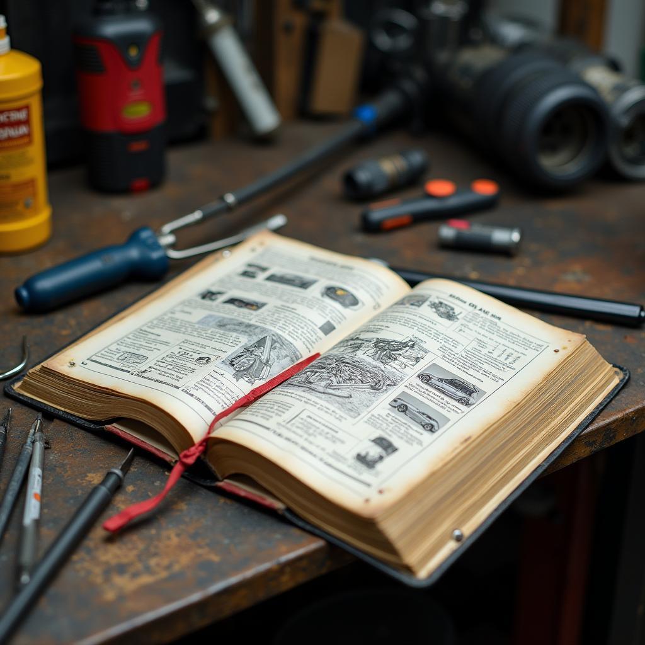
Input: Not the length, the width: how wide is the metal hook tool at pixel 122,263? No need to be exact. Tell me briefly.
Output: In reality, the metal hook tool at pixel 122,263 is 3 cm wide.
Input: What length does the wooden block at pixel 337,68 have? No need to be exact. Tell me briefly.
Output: Lengthwise, the wooden block at pixel 337,68 comes in at around 10 cm.
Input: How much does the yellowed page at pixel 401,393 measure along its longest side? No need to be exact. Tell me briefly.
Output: A ruler laid along the yellowed page at pixel 401,393 would read about 24 cm.
